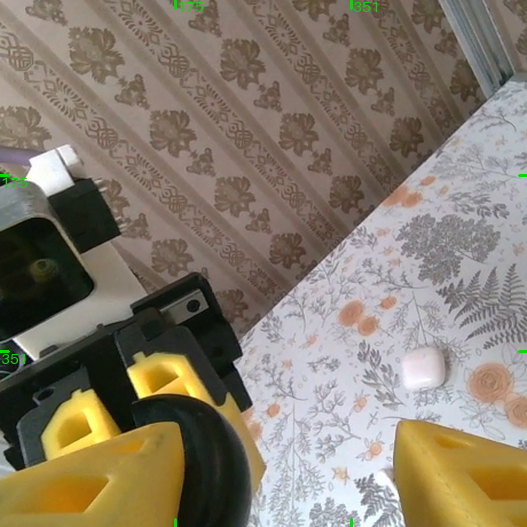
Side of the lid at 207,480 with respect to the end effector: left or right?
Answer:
Left.
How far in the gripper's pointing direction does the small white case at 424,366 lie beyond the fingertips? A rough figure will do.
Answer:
12 in.
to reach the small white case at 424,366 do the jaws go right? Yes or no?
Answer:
Yes.
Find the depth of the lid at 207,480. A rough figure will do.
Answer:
4 in.
